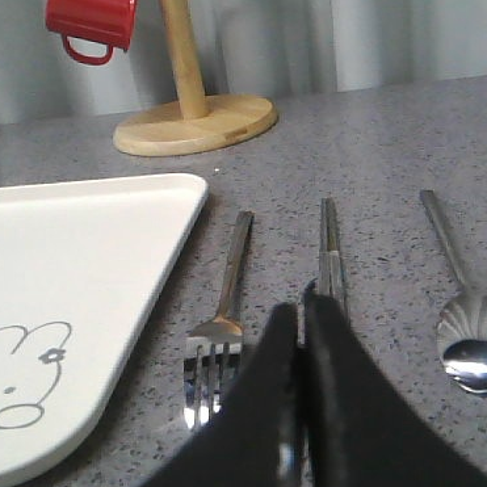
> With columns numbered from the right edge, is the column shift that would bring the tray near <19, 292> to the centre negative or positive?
negative
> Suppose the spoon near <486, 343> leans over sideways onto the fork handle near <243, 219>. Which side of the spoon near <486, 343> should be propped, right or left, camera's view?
left
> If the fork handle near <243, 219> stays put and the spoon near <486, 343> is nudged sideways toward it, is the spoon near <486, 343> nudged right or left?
left
